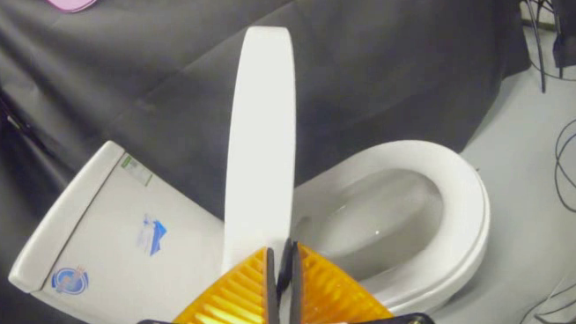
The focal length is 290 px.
Of the spot at pixel (306,144) and the spot at pixel (198,223), is the latter farther from the camera?
a) Yes b) No
Answer: b) No
Of the spot at pixel (106,156) and the spot at pixel (498,16), is the latter farther from the camera?
a) No b) Yes
Answer: b) Yes
Of the spot at pixel (136,195) and the spot at pixel (188,175), is the latter farther from the camera?
a) No b) Yes
Answer: b) Yes
Please report the distance between the lens and the spot at pixel (427,264).
a) 3.1 centimetres b) 31.7 centimetres c) 6.8 centimetres d) 14.6 centimetres
Answer: b) 31.7 centimetres
For the log: distance between the spot at pixel (188,175) and the spot at pixel (136,195)?
a) 39.0 centimetres b) 66.2 centimetres
Answer: a) 39.0 centimetres
What's the as-the-crow-flies distance from the spot at pixel (306,144) to the spot at pixel (106,156)?
a) 24.5 centimetres b) 51.5 centimetres c) 108.6 centimetres d) 229.0 centimetres
Answer: b) 51.5 centimetres
How much is the distance from the spot at pixel (198,223) to the spot at pixel (427,264)?
a) 80.3 centimetres b) 157.0 centimetres c) 41.1 centimetres
Answer: c) 41.1 centimetres
